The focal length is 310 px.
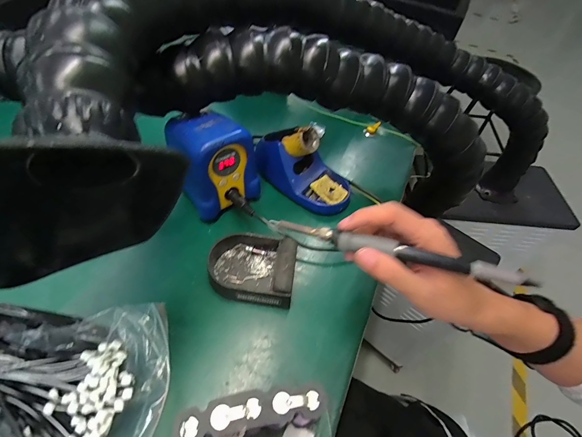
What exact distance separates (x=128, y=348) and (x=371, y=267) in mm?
212

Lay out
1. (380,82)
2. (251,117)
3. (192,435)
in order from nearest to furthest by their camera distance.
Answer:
1. (192,435)
2. (380,82)
3. (251,117)

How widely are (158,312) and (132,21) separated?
0.257m

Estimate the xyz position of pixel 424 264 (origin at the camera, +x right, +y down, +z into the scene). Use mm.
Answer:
(111, 38, 259)

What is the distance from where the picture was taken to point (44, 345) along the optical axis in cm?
26.6

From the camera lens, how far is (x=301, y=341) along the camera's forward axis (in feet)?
1.098

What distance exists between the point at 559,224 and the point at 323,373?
0.991 metres

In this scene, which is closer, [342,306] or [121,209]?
[121,209]

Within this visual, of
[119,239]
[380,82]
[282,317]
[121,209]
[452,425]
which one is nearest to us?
[121,209]

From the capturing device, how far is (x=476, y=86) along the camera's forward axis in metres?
0.714

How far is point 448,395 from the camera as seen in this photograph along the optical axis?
1.002m

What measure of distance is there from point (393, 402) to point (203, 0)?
0.579 meters

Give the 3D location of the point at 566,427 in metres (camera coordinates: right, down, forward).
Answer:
(0.441, 0.335, 0.499)

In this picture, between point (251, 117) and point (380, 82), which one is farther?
point (251, 117)

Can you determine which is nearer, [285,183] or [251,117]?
[285,183]

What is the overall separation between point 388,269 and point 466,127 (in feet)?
1.019

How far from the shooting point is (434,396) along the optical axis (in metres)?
1.015

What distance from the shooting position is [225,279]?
0.365 m

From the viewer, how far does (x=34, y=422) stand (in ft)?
0.748

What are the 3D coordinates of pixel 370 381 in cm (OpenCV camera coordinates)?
(27.0, 55.5, 106.2)

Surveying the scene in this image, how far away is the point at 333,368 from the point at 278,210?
23.3 centimetres

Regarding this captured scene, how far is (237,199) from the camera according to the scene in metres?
0.401

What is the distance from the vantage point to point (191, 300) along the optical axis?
0.355 metres
